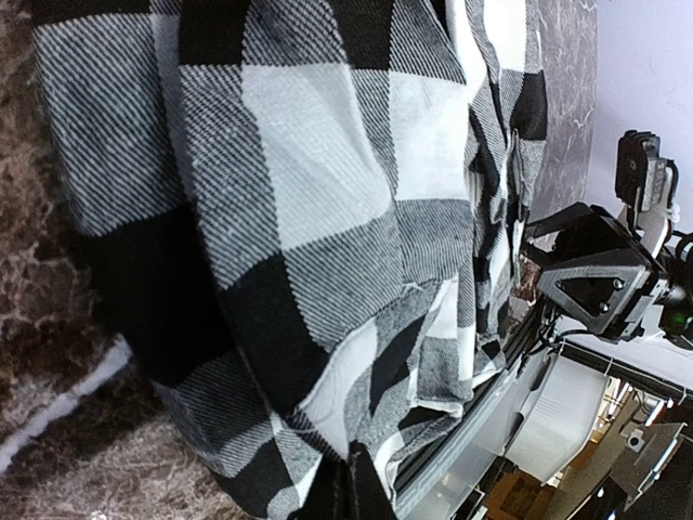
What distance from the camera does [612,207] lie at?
1.907ft

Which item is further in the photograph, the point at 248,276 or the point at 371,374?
the point at 371,374

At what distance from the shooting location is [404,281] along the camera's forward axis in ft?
0.360

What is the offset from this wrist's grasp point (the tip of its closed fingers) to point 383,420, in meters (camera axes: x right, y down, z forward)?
(0.020, 0.021, 0.071)

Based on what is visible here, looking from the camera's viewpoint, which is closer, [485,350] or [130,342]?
[130,342]

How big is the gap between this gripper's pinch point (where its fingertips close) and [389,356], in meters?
0.038

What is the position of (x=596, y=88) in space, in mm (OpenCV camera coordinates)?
(422, -281, 458)

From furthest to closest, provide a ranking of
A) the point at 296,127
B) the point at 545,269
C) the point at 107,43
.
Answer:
1. the point at 545,269
2. the point at 296,127
3. the point at 107,43

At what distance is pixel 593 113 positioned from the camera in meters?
0.477

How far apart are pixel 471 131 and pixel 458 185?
0.86 inches

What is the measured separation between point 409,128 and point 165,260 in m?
0.072

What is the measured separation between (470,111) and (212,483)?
0.161 m

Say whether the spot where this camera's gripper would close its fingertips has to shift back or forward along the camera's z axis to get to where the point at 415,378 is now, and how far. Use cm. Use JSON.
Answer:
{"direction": "forward", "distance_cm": 8.4}

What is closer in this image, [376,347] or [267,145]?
[267,145]

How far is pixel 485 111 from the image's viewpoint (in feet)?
0.393

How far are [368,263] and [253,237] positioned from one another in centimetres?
3.2

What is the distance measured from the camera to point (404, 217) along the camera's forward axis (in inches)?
4.16

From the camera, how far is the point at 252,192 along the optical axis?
2.62 inches

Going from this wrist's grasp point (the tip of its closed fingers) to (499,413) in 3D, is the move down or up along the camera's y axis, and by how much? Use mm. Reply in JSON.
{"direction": "down", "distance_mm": 175}

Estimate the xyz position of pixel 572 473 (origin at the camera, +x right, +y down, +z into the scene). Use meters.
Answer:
(3.799, 3.432, 4.484)

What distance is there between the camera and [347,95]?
0.073 meters

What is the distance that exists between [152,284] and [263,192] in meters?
0.029

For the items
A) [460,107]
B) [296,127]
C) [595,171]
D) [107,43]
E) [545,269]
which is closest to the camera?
[107,43]

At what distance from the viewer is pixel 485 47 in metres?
0.111

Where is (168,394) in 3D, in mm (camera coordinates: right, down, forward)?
(-40, 32, 79)

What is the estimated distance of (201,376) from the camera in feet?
0.264

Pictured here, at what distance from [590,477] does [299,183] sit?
650.5cm
